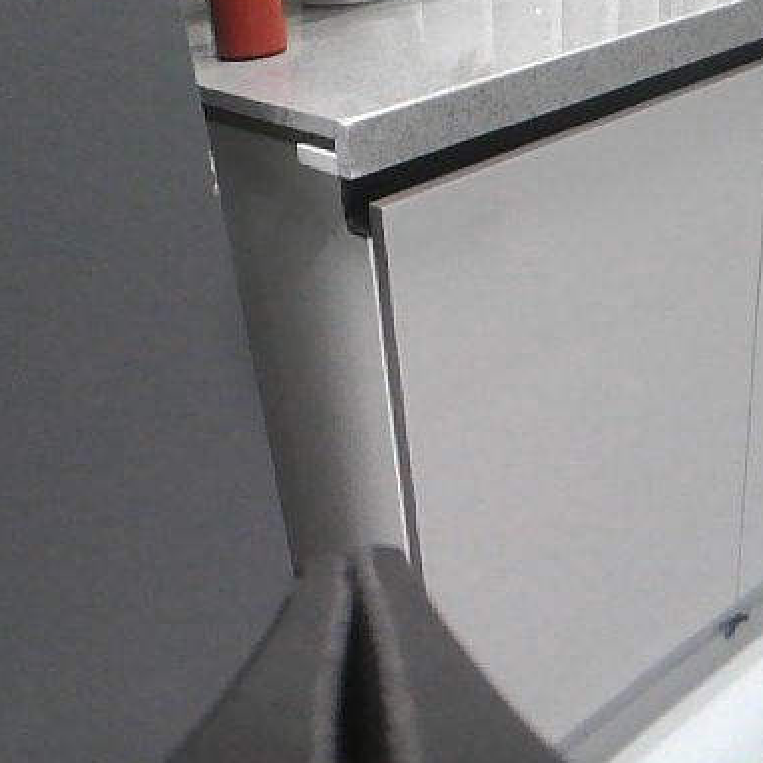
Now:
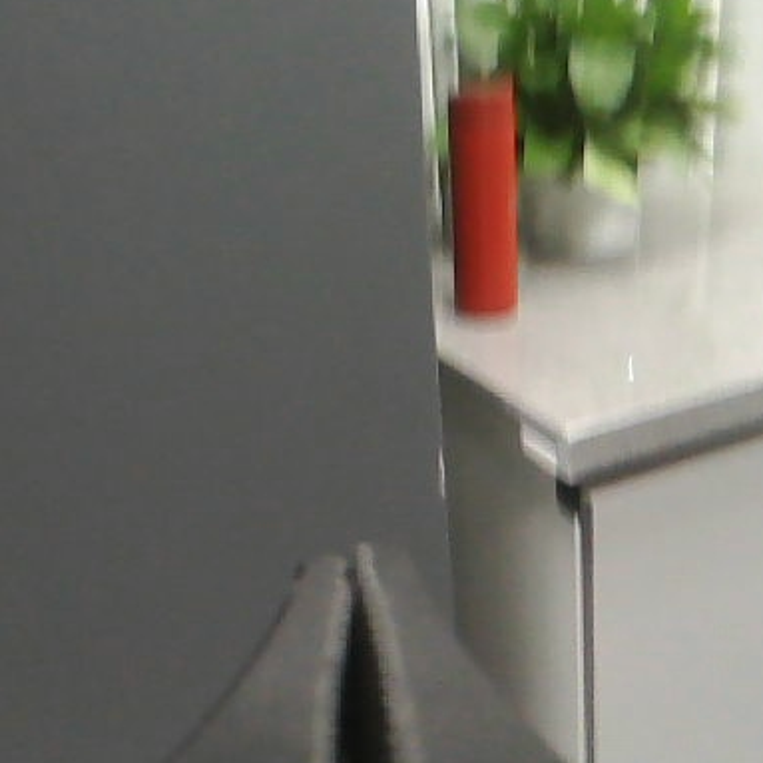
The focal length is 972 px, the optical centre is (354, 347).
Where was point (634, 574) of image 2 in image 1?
[435, 291]
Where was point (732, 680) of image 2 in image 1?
[548, 404]
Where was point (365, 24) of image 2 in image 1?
out of view
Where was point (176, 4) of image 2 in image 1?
out of view
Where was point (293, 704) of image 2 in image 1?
on the gripper
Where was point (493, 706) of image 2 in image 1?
on the gripper
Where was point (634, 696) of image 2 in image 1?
[449, 427]
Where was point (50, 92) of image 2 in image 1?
out of view
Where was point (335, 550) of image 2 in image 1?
[56, 233]
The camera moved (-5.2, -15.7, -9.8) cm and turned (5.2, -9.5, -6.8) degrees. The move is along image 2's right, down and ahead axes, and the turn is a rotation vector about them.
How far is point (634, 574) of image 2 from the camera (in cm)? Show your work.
In image 1: (435, 291)
Lens distortion: small
Corrected for the turn = (435, 291) rotated by (-5.2, 9.5, 6.8) degrees = (602, 399)
Shift in y = 399 − 574 = -175 px
Pixels from centre = 399 − 347 = 52 px
Depth = (focal length × move down − pixels from centre × move ahead) ÷ shift = (972 × (-15.7) − 52 × (-9.8)) ÷ (-175) = (-15260.4 − (-509.6)) ÷ (-175) = -14750.8 ÷ (-175) = 84.3 cm
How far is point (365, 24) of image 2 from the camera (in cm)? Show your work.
In image 1: out of view, so can't triangulate
Depth ≈ 54.1 cm
